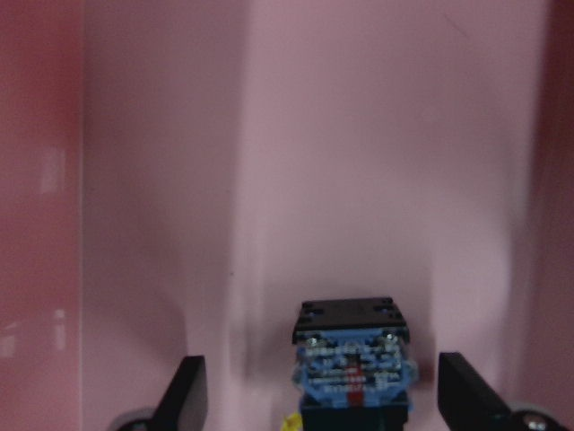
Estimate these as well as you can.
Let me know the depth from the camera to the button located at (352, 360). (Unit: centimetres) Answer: 12.2 cm
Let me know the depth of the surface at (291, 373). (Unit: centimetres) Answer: 15.5 cm
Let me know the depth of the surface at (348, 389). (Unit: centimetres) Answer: 12.2 cm
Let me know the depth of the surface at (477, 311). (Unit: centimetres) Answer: 14.6 cm
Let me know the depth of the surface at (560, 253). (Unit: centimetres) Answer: 14.1 cm
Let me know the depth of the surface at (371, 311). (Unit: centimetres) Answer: 13.3 cm
